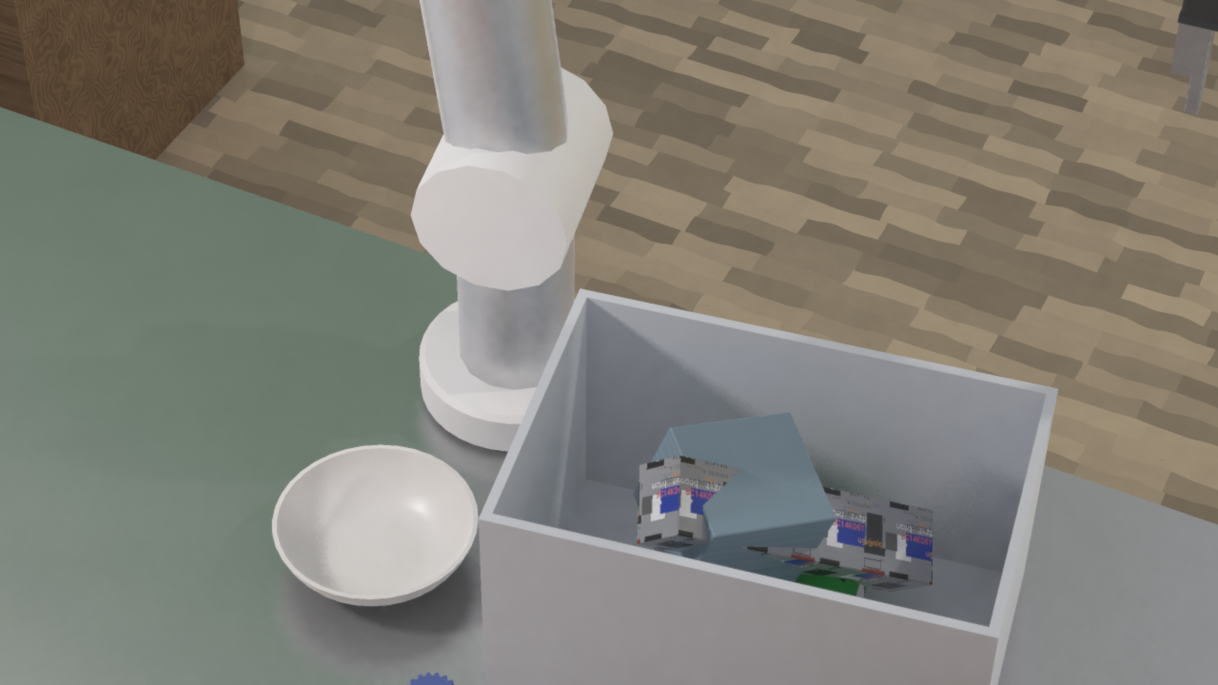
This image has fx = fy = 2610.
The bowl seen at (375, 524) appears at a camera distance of 1.7 m.
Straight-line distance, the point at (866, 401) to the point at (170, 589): 0.5 m.
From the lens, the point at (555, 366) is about 1.6 m away.
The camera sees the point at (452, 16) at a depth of 1.5 m.
